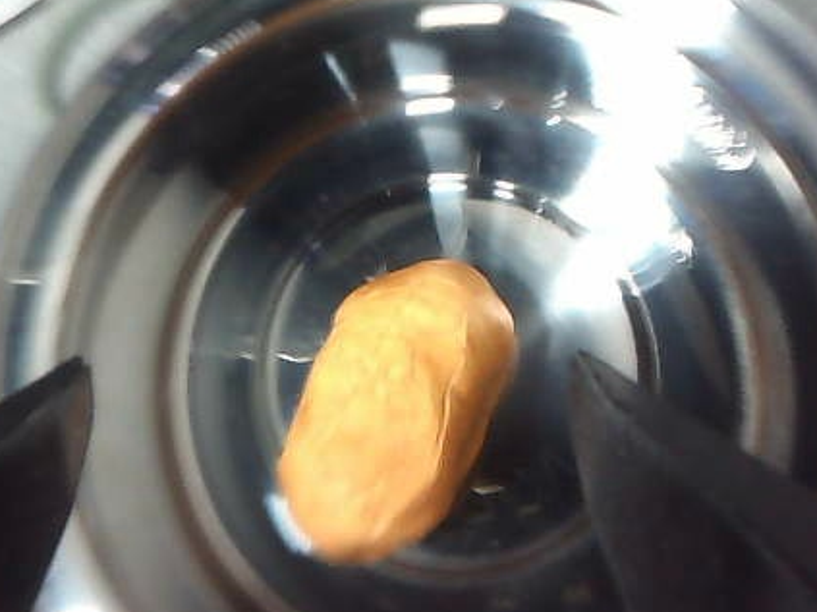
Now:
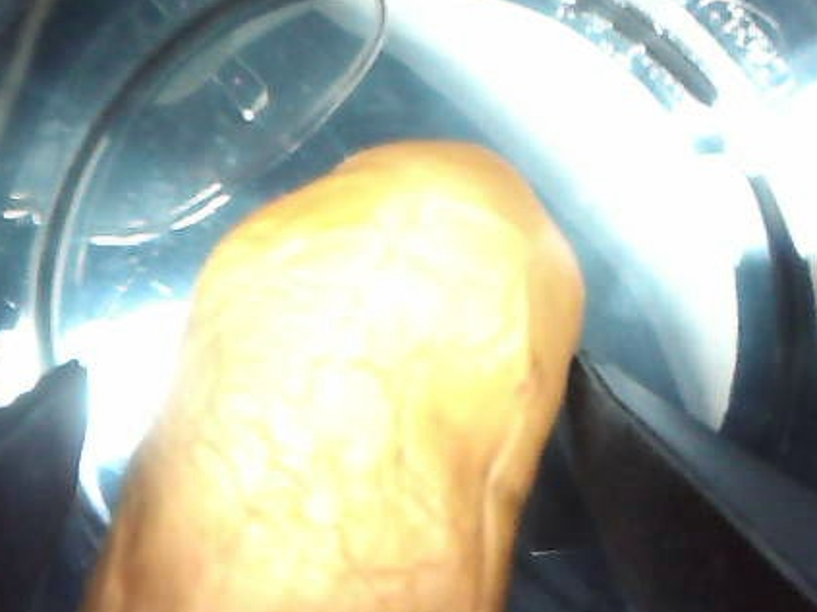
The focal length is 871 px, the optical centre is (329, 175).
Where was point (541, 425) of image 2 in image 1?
[472, 370]
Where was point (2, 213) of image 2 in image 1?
[244, 314]
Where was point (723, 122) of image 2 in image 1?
[613, 271]
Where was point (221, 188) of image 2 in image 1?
hidden
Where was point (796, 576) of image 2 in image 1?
on the gripper
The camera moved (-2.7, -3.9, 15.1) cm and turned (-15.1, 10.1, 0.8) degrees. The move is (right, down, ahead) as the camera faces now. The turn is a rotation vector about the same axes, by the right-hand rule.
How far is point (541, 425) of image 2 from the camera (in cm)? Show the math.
Same point in image 1: (472, 370)
Lens distortion: small
With the camera's turn undone = (472, 370) rotated by (15.1, -10.1, -0.8) degrees = (316, 135)
Parallax in y = 135 - 425 = -290 px
Pixels from centre = 135 - 175 = -40 px
Depth = (focal length · move down - pixels from centre · move ahead) / parallax = (871 · (-3.9) - (-40) · 15.1) / (-290) = (-3396.9 - (-604)) / (-290) = -2792.9 / (-290) = 9.6 cm
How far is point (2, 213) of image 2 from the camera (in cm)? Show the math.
Same point in image 1: (244, 314)
Lens distortion: small
With the camera's turn undone = (244, 314) rotated by (15.1, -10.1, -0.8) degrees = (85, 85)
Parallax in y = 85 - 213 = -128 px
Pixels from centre = 85 - 175 = -90 px
Depth = (focal length · move down - pixels from centre · move ahead) / parallax = (871 · (-3.9) - (-90) · 15.1) / (-128) = (-3396.9 - (-1359)) / (-128) = -2037.9 / (-128) = 15.9 cm
